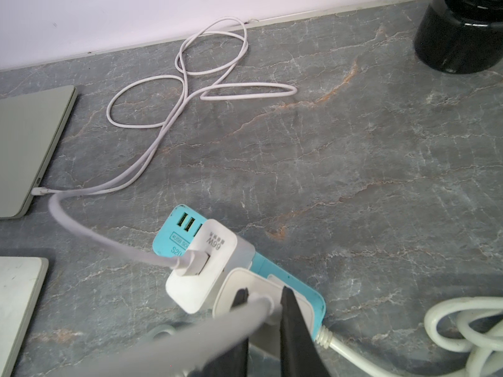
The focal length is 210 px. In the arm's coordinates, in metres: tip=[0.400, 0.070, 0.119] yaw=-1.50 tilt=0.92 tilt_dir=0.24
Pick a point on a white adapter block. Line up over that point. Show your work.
White adapter block: pixel (193, 291)
Spot straight below the gripper: (261, 304)
Error right in the picture ≈ -0.047 m
Error up in the picture ≈ 0.004 m
Picture right, in the arm's axes = (cos(yaw), sin(yaw)) = (cos(-1.50), sin(-1.50)) = (0.071, -0.997)
Picture up, in the arm's axes = (-sin(yaw), cos(yaw)) = (0.997, 0.071)
Move = error right * picture right + error up * picture up = -0.047 * (0.071, -0.997) + 0.004 * (0.997, 0.071) = (0.001, 0.047) m
Goal = tip + move = (0.400, 0.070) + (0.001, 0.047) = (0.401, 0.117) m
Length of the move = sqrt(0.001^2 + 0.047^2) = 0.047 m
Lined up already (within 0.02 m)? 0.047 >= 0.02, so no
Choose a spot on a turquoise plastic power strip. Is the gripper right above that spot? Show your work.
Turquoise plastic power strip: pixel (185, 220)
Spot straight below the gripper: (261, 304)
Error right in the picture ≈ -0.090 m
Error up in the picture ≈ 0.060 m
Picture right, in the arm's axes = (cos(yaw), sin(yaw)) = (cos(-1.50), sin(-1.50)) = (0.071, -0.997)
Picture up, in the arm's axes = (-sin(yaw), cos(yaw)) = (0.997, 0.071)
Move = error right * picture right + error up * picture up = -0.090 * (0.071, -0.997) + 0.060 * (0.997, 0.071) = (0.053, 0.094) m
Goal = tip + move = (0.400, 0.070) + (0.053, 0.094) = (0.453, 0.164) m
Length of the move = sqrt(0.053^2 + 0.094^2) = 0.108 m
Lined up (within 0.02 m)? 0.108 >= 0.02, so no
